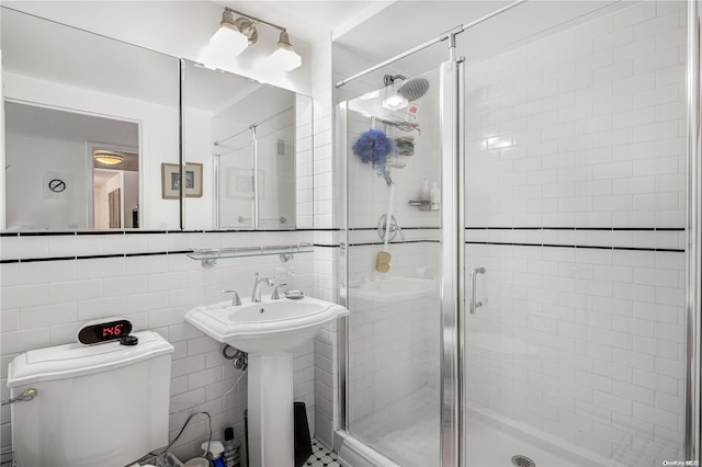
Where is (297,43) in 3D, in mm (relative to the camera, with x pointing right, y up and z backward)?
(-336, 1201, -2176)

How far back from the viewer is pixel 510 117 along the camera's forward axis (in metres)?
2.10

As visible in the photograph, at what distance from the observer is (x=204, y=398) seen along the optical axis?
1.79 meters

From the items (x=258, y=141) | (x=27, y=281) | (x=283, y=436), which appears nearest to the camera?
(x=27, y=281)

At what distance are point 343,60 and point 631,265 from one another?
77.7 inches

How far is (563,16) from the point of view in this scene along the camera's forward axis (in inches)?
70.1

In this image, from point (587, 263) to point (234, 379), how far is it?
6.69ft

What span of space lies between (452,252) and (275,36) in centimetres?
163

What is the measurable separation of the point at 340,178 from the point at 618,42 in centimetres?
158

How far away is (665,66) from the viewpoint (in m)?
1.55

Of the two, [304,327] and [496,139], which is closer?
[304,327]

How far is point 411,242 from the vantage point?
1.78m

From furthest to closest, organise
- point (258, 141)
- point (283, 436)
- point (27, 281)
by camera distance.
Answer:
1. point (258, 141)
2. point (283, 436)
3. point (27, 281)

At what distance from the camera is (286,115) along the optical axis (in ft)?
7.04

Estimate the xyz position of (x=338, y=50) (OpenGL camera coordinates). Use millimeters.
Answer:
(-79, 1145, -2160)

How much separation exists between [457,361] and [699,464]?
0.81 m

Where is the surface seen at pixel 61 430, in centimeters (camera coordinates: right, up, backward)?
(-100, -68, -119)

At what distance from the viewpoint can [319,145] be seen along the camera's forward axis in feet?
7.23

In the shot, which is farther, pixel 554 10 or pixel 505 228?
pixel 505 228

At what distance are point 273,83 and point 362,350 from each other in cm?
168

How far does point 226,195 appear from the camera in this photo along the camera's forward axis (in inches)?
74.1

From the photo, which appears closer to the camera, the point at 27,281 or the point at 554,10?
the point at 27,281

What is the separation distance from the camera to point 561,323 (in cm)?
196
